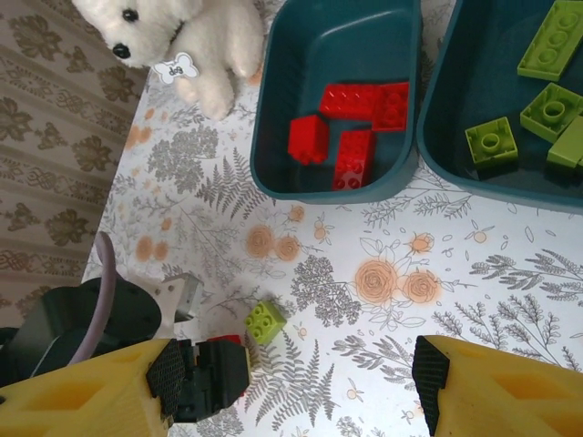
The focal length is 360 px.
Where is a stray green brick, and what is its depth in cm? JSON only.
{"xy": [557, 105], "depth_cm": 26.5}
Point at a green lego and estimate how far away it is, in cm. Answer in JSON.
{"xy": [490, 140], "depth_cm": 28.9}
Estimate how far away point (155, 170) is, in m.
0.56
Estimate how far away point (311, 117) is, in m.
0.38
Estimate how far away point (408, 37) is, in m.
0.37
